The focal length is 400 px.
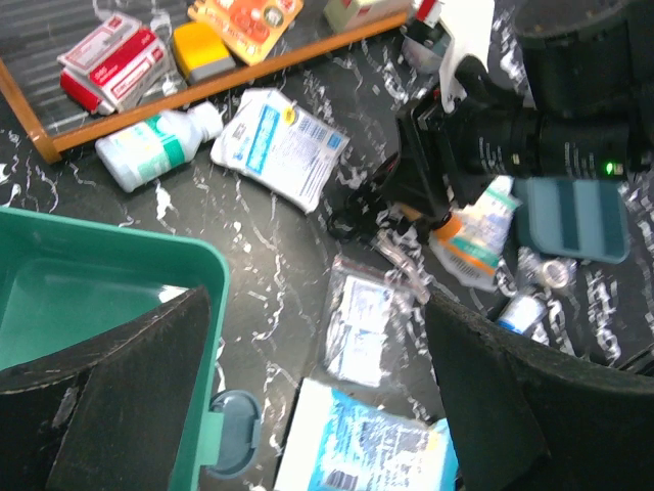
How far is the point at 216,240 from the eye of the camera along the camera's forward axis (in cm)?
36.1

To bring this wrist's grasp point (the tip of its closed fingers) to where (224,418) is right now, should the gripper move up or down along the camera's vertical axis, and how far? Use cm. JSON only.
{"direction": "down", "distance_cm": 8.2}

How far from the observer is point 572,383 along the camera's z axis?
0.07 meters

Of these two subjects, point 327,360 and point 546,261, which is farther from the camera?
point 546,261

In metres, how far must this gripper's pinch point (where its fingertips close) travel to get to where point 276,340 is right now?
0.22

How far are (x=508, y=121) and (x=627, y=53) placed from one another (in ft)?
0.26

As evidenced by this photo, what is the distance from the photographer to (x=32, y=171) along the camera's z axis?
323 millimetres

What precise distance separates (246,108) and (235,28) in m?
0.09

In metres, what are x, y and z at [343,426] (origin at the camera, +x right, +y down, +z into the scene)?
(0.021, 0.155, 0.349)

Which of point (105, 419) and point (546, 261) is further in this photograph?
point (546, 261)

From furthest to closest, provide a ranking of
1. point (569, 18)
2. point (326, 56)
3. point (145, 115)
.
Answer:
point (326, 56), point (145, 115), point (569, 18)

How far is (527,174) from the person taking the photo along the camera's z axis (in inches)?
10.76

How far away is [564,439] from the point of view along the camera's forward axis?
6.4 centimetres

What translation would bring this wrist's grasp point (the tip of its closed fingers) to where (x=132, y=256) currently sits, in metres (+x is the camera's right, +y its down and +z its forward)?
(-0.130, -0.013, 0.132)

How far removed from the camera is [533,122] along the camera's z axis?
0.835ft

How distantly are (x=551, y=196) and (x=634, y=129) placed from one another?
0.31 m

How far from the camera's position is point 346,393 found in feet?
1.22

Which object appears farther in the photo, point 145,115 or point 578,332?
point 578,332

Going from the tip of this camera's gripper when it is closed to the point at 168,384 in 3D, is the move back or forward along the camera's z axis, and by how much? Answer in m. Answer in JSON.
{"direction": "back", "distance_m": 0.038}

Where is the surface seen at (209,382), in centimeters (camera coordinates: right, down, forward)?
(-6.1, 7.4, 22.1)

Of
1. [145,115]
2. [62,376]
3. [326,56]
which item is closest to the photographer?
[62,376]

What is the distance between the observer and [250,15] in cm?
39.8

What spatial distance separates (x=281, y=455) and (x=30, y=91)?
37.4 centimetres

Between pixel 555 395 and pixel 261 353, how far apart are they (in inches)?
12.16

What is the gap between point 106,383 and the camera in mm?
80

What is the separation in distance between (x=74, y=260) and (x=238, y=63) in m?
0.24

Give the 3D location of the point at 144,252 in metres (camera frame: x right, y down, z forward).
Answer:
(-0.117, 0.003, 0.266)
